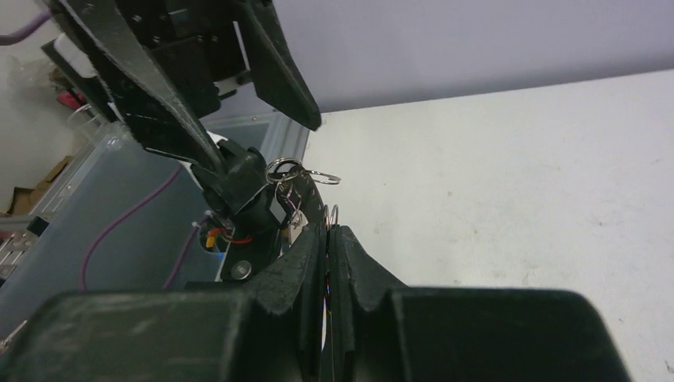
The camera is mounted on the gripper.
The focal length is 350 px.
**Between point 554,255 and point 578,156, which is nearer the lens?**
Point 554,255

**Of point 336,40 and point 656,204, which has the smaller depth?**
Point 656,204

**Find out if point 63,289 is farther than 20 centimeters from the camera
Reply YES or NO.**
YES

